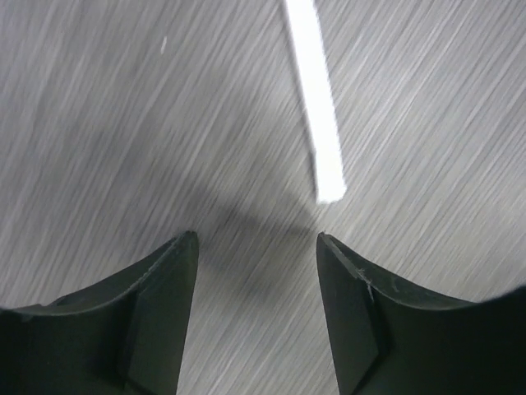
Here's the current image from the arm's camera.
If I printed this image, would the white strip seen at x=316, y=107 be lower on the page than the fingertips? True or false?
false
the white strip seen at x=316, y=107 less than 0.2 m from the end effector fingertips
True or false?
true
